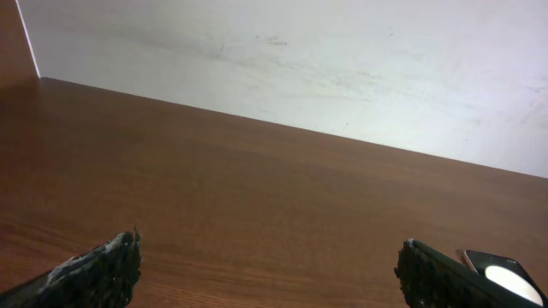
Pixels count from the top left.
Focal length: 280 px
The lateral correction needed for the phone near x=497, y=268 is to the right.
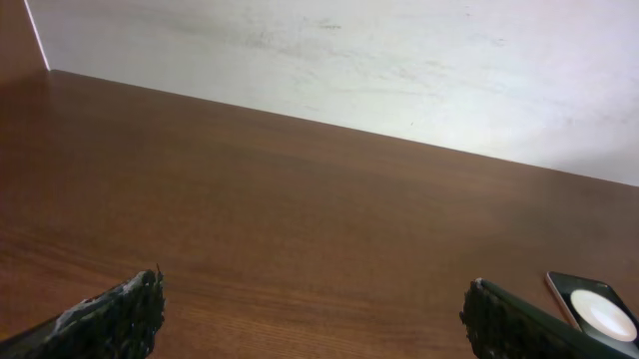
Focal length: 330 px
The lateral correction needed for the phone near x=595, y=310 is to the right.
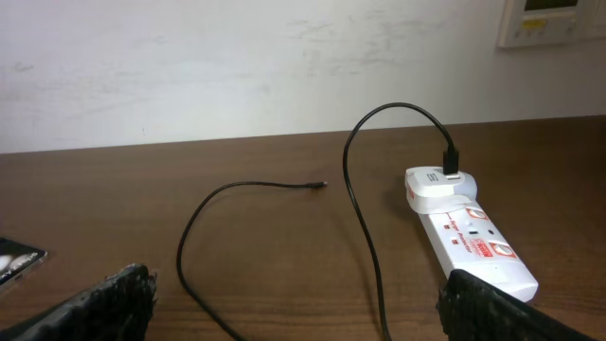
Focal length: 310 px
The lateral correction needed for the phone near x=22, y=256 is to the left.
